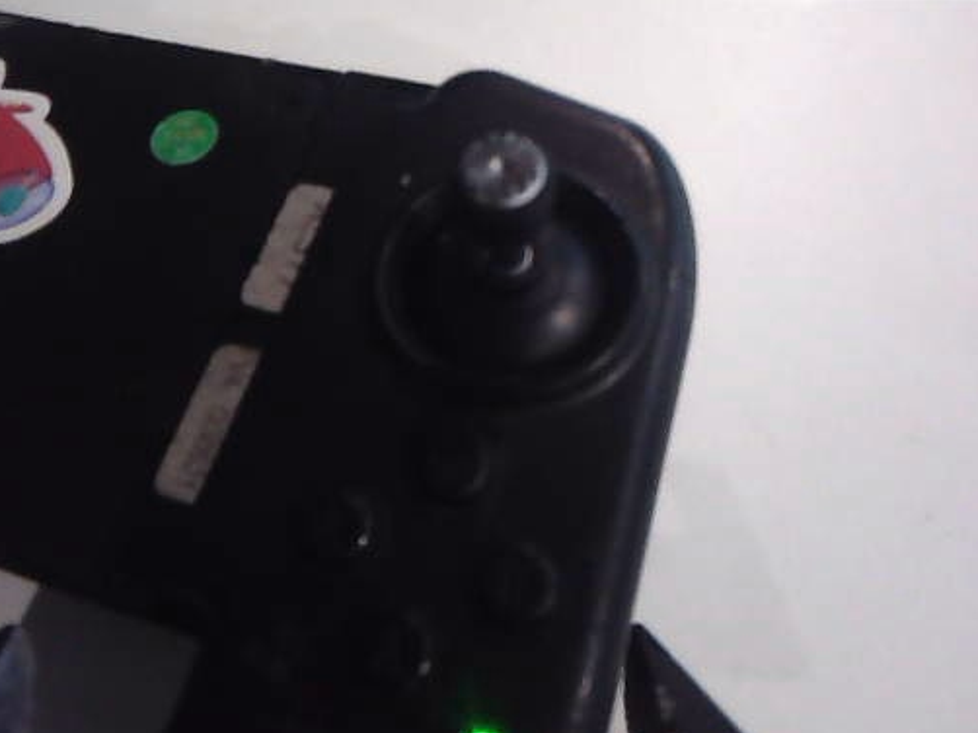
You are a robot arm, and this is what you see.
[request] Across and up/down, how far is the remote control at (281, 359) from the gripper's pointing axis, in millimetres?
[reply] left 6 and up 20
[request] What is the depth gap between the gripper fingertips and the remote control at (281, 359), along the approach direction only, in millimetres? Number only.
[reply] 22
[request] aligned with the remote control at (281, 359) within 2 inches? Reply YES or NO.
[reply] YES
